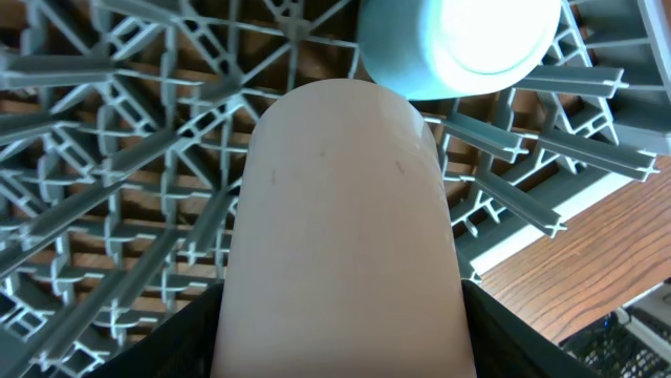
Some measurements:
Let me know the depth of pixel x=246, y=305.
approximately 72 mm

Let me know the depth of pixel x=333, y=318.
approximately 65 mm

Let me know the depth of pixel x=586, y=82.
approximately 166 mm

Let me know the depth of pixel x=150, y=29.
approximately 201 mm

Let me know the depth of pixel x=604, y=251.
approximately 306 mm

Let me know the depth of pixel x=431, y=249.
approximately 80 mm

